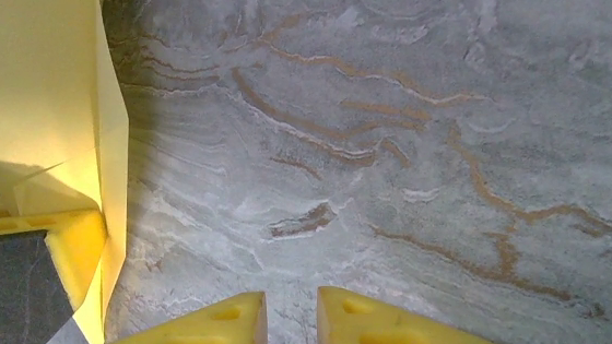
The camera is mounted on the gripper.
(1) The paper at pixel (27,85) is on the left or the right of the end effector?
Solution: left
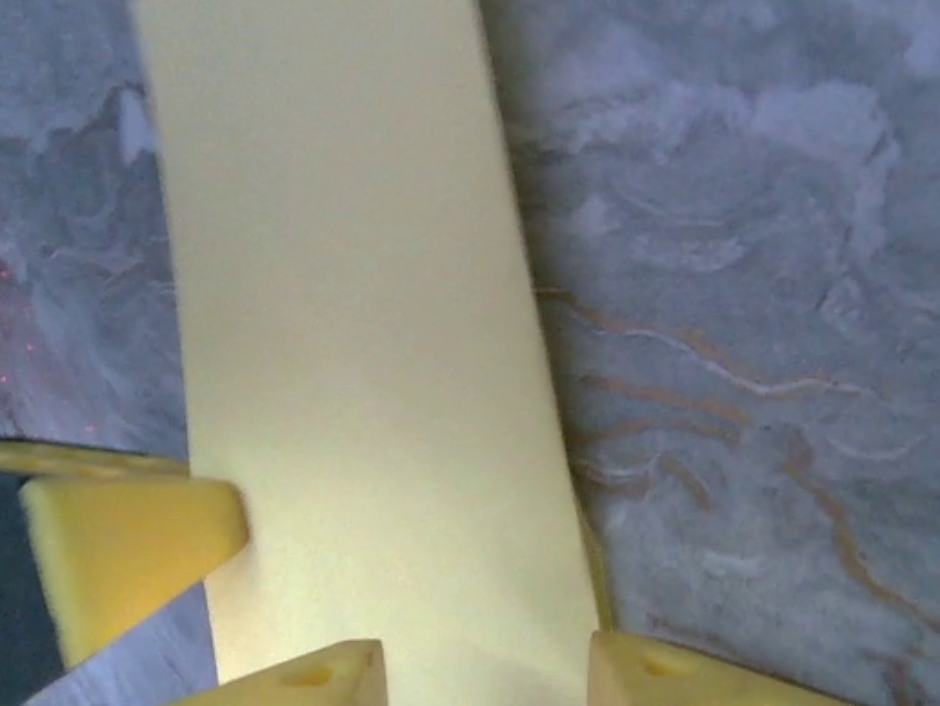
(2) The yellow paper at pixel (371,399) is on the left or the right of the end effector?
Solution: left
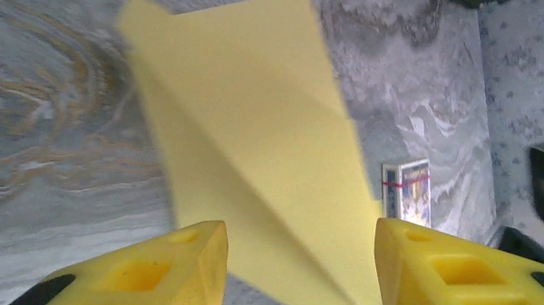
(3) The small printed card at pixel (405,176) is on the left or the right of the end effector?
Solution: right
